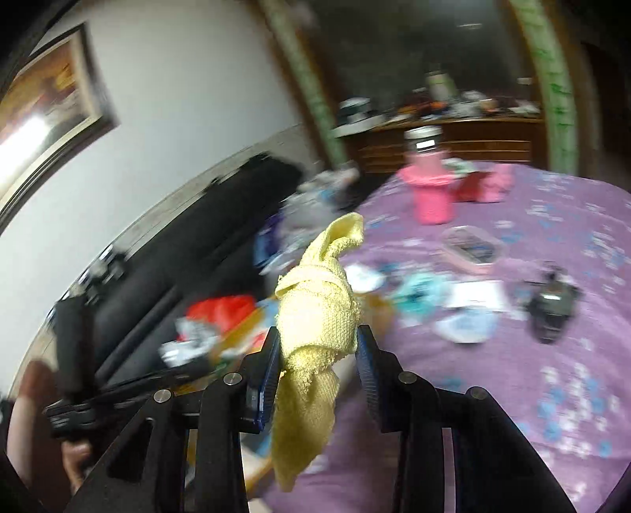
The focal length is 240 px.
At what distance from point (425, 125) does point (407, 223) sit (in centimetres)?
90.4

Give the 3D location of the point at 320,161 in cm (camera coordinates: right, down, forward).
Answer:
(0.4, -78.1, 162.3)

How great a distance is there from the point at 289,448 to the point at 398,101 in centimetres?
159.6

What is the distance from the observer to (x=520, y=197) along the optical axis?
1.279 ft

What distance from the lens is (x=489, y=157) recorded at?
873 mm

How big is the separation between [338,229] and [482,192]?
0.46m

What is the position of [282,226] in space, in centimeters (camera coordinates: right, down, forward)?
(-17.4, -20.4, 110.5)

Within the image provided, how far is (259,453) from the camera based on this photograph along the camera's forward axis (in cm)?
20.2

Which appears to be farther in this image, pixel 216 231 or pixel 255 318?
pixel 216 231

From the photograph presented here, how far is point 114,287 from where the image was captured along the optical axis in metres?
0.83

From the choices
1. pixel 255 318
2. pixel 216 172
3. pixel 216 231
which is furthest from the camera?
pixel 216 172

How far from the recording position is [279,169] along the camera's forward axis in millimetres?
1381

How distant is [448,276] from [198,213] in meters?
1.17

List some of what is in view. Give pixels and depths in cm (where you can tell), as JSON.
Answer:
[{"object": "black round motor", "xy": [550, 310]}, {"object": "clear lidded box", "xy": [471, 245]}, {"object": "bunched yellow knitted cloth", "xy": [320, 312]}, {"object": "purple flowered tablecloth", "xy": [552, 355]}, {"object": "pink cloth", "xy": [499, 184], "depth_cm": 42.1}]

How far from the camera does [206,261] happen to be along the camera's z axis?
1080 millimetres

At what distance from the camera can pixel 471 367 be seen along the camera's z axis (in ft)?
0.70

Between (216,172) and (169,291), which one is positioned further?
(216,172)

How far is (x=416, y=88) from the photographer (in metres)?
1.02
